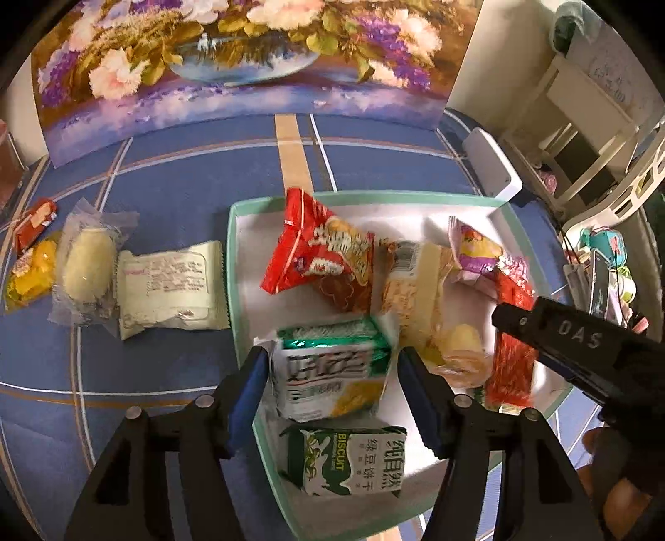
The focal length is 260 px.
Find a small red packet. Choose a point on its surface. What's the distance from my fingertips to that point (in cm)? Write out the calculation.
Where the fingertips would meet: pixel (331, 351), depth ≈ 13.1 cm
Small red packet: pixel (317, 245), depth ≈ 14.0 cm
Forward = object depth - fingertip depth = 14.0 - 13.1 = 0.9 cm
Right of the fingertips ≈ -0.8 cm
Down from the fingertips ≈ -5.7 cm
Total distance = √(forward² + right² + down²) = √(0.9² + (-0.8)² + (-5.7)²) = 5.8 cm
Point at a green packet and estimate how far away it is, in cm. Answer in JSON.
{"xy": [328, 461], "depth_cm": 11.6}
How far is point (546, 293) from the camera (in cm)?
20.6
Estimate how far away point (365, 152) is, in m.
0.257
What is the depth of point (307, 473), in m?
0.111
